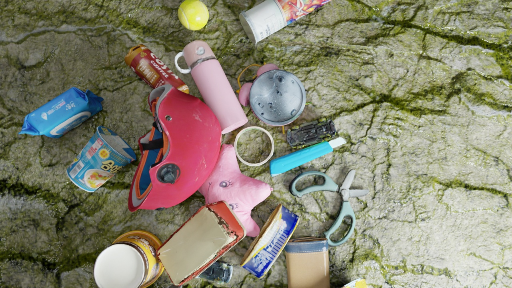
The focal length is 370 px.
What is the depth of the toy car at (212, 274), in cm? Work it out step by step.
Opposite edges: (196, 277), (231, 276)
Physical size parallel to the image plane ≈ 7.2 cm
Apparent size = √((231 - 196)² + (277 - 276)²) = 35 px
Depth = focal length · physical size / apparent size = 370 · 7.2 / 35 = 76.1 cm
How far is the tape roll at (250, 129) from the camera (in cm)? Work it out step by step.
Opposite edges: (233, 146), (274, 146)
Physical size parallel to the image plane ≈ 8.7 cm
Apparent size = 274 - 233 = 41 px
Depth = focal length · physical size / apparent size = 370 · 8.7 / 41 = 78.5 cm
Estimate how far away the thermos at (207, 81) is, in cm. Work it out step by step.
Opposite edges: (185, 46), (242, 126)
Physical size parallel to the image plane ≈ 20.6 cm
Apparent size = √((242 - 185)² + (126 - 46)²) = 98 px
Depth = focal length · physical size / apparent size = 370 · 20.6 / 98 = 77.8 cm
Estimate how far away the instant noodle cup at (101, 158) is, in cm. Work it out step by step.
Opposite edges: (121, 137), (83, 189)
Physical size parallel to the image plane ≈ 13.1 cm
Apparent size = √((121 - 83)² + (189 - 137)²) = 64 px
Depth = focal length · physical size / apparent size = 370 · 13.1 / 64 = 75.7 cm
